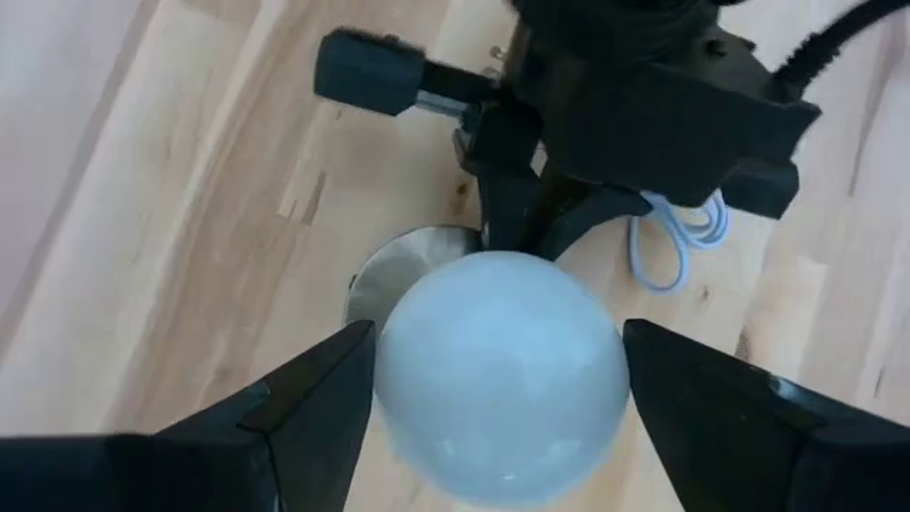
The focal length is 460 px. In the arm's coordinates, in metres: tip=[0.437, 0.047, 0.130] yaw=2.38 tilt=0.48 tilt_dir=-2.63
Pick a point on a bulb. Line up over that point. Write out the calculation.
Bulb: at (504, 371)
Where the gripper would land: (504, 337)
Gap right in the image ≈ -0.005 m
Gap up in the image ≈ -0.005 m
Image right, in the arm's axes = (cos(yaw), sin(yaw)) = (cos(2.38), sin(2.38)) = (-0.724, 0.690)
Image up, in the arm's axes = (-sin(yaw), cos(yaw)) = (-0.690, -0.724)
Move = gap right × image right + gap up × image up = -0.005 × (-0.724, 0.690) + (-0.005) × (-0.690, -0.724) = (0.007, 0.000) m
Target = tip + move = (0.437, 0.047) + (0.007, 0.000) = (0.444, 0.047) m
Distance to move = √(0.007² + 0.000²) = 0.007 m
Lined up before the move (within 0.02 m)? 0.007 < 0.02, so yes
